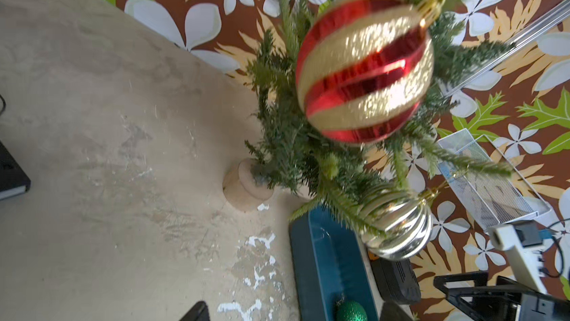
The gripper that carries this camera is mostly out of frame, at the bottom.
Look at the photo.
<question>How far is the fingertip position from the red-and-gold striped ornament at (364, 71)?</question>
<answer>10.9 cm</answer>
